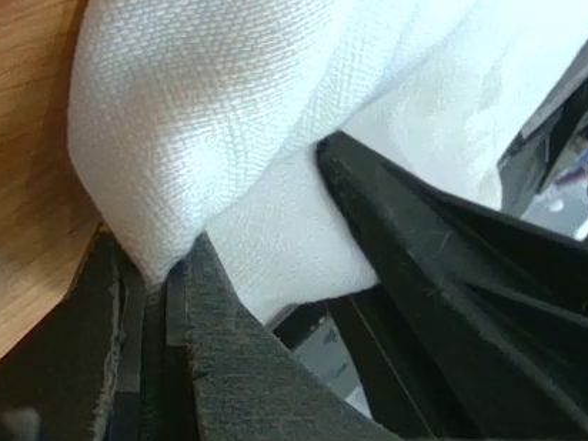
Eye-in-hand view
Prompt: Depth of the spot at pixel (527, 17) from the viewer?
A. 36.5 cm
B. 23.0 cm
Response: B. 23.0 cm

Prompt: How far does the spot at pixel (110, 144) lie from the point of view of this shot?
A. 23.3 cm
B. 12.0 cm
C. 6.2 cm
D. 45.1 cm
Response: B. 12.0 cm

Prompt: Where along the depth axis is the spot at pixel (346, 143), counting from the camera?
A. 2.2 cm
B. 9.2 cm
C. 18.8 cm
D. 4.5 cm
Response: C. 18.8 cm

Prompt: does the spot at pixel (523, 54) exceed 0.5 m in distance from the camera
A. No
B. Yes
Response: A. No

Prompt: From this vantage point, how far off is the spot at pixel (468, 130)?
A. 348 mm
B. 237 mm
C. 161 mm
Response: B. 237 mm

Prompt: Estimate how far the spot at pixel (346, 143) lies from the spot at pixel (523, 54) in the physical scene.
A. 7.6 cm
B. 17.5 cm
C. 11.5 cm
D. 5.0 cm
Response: A. 7.6 cm

